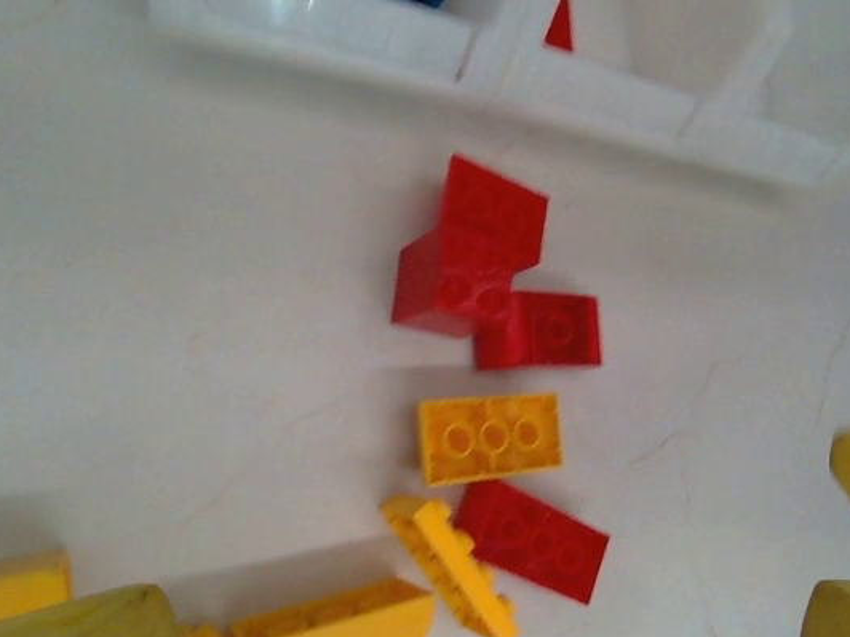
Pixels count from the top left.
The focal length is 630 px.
Operator: For a two-finger grasp, how wide is the red plate?
Robot: 3.0 cm.
Operator: How far into the scene is the red plate, counting from the camera?
Robot: 25.3 cm.
